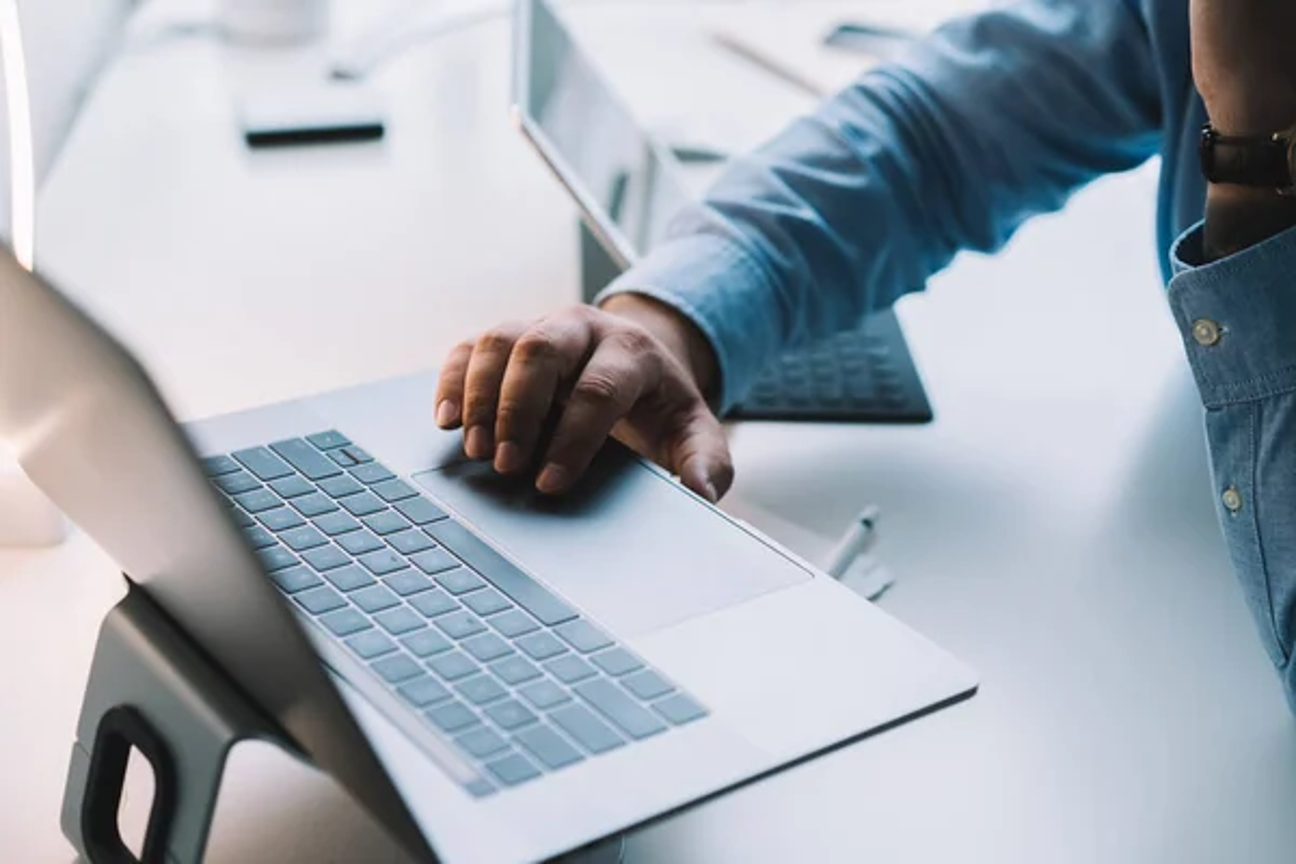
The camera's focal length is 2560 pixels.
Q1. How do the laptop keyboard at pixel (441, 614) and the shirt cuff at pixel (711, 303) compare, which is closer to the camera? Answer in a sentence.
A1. Comparing how far the laptop keyboard at pixel (441, 614) and the shirt cuff at pixel (711, 303) are from the camera, the nearer is the laptop keyboard.

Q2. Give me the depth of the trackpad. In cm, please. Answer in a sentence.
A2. From the viewpoint of this photo, the trackpad is 115.7 cm away.

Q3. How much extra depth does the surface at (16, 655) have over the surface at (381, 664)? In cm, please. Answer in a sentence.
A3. The depth of the surface at (16, 655) exceeds that of the surface at (381, 664) by 16.8 cm.

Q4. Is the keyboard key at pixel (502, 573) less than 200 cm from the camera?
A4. yes

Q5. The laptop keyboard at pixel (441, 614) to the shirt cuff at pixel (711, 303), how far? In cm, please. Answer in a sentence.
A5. Taking depth into account, the laptop keyboard at pixel (441, 614) and the shirt cuff at pixel (711, 303) are 39.0 cm apart.

